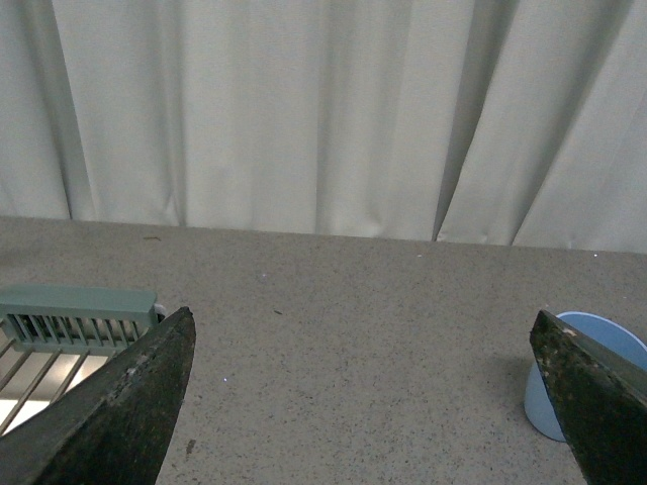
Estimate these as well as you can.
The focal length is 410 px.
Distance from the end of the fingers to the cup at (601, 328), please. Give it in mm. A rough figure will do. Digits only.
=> 354
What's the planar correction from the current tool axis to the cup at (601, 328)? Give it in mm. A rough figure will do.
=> 239 to the right, 174 down
